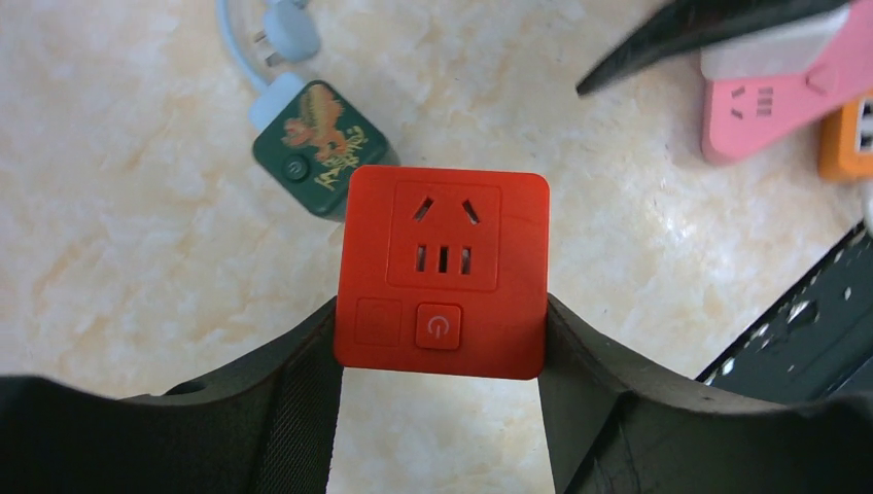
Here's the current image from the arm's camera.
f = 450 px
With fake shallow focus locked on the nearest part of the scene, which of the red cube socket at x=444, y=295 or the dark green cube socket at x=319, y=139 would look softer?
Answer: The dark green cube socket.
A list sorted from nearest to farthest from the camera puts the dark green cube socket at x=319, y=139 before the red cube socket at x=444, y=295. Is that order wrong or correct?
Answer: Wrong.
